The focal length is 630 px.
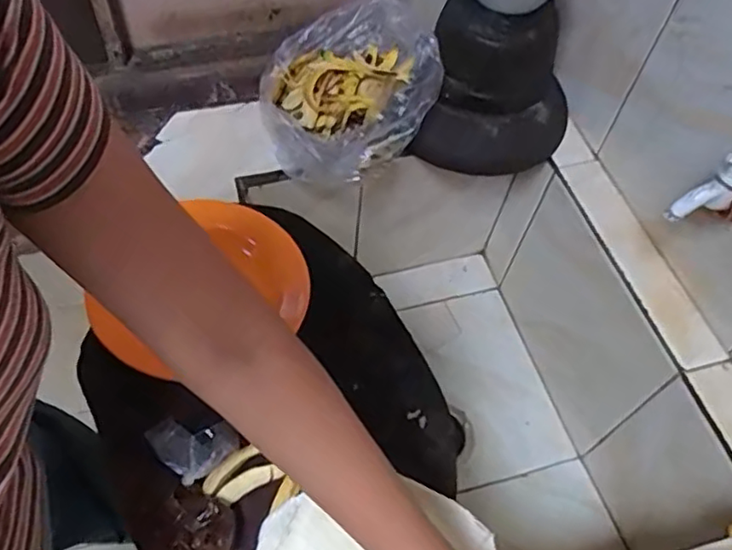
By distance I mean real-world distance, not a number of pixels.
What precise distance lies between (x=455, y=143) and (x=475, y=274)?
0.303 m

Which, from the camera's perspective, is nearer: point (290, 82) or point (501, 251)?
point (290, 82)

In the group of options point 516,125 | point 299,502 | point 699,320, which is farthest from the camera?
point 516,125

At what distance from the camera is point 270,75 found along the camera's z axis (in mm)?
753

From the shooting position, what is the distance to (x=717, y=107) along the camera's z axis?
0.635 meters

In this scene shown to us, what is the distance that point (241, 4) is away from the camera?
4.268 ft

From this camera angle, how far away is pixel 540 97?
0.773 m

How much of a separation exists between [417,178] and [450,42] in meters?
0.179

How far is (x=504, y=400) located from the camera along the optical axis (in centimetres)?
94.0

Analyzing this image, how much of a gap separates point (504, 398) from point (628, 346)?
0.790 ft

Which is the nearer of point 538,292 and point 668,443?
point 668,443

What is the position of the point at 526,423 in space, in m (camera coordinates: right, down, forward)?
(0.233, 0.216, 0.916)

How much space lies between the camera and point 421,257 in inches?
41.51

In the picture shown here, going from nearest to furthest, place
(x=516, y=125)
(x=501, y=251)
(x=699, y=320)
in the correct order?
(x=699, y=320) → (x=516, y=125) → (x=501, y=251)

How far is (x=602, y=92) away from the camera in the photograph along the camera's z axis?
0.780 meters

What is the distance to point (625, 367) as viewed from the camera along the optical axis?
76.6 cm

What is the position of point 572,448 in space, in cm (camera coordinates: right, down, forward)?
(29.1, 24.5, 88.9)

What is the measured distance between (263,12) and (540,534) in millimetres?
1106

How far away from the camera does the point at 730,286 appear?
0.674 m

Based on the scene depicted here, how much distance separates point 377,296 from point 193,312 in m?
0.335

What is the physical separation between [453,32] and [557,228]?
284mm

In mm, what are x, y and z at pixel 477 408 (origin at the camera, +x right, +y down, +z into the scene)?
(167, 201, 938)

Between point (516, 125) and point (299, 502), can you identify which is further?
point (516, 125)
